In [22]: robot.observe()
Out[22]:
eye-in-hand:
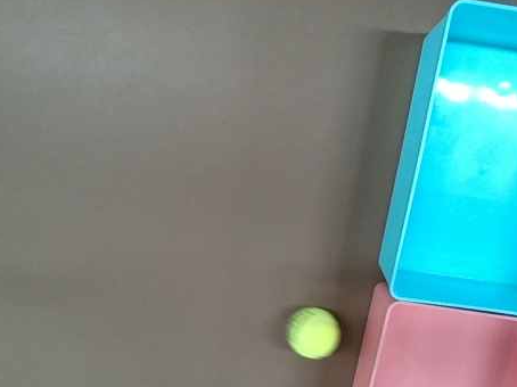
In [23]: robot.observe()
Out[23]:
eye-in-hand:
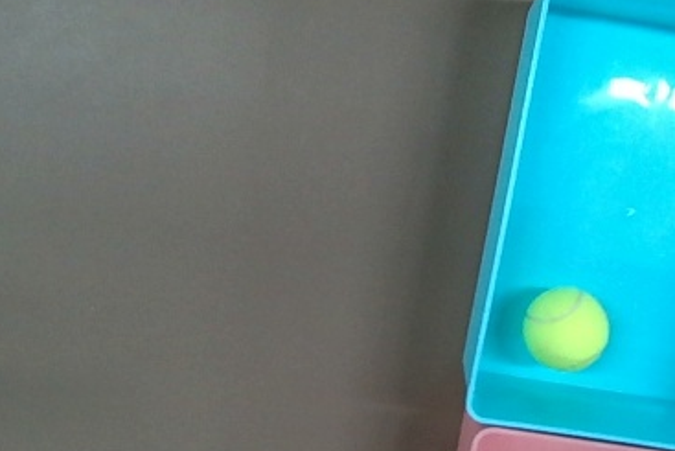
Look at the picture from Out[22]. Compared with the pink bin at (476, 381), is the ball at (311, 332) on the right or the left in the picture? left
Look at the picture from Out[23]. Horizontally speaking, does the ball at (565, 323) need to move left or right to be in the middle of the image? left
